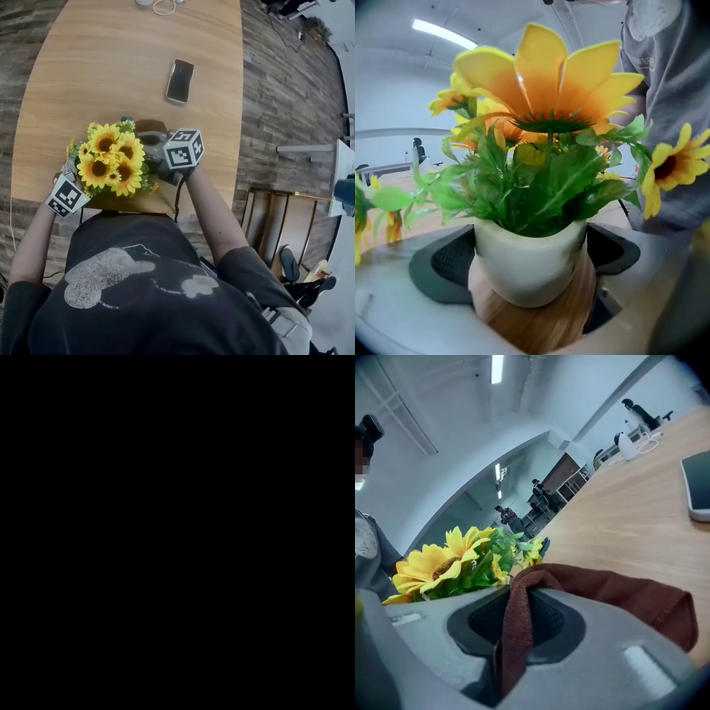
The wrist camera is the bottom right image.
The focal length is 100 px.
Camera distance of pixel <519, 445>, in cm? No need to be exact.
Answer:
Close to 205 centimeters.
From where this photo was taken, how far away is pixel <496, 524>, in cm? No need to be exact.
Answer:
I'd estimate 562 centimeters.
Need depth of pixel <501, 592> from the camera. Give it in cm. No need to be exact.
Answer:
The camera is 8 centimeters from pixel <501, 592>.
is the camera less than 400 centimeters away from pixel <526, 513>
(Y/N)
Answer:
N
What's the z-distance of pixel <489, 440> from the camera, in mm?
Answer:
1815 millimeters from the camera.
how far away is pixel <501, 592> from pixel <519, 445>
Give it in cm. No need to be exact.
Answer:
Looks like 289 centimeters.
